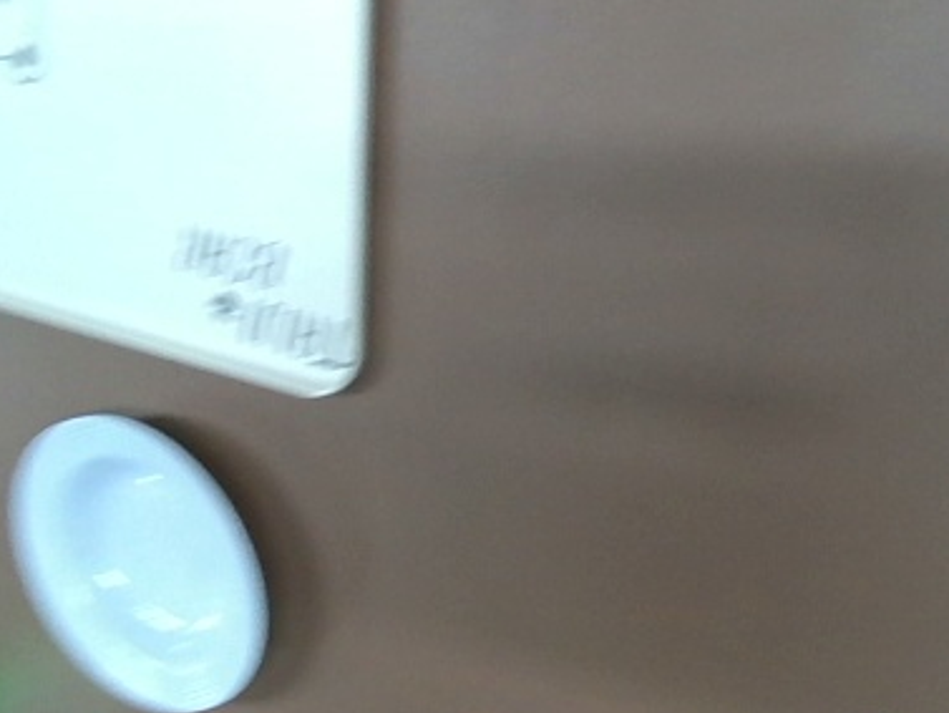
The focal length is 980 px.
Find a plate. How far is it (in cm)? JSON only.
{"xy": [139, 560], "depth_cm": 69.5}
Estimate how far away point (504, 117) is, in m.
0.500
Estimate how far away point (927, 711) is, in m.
0.490
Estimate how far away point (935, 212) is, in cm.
42.8
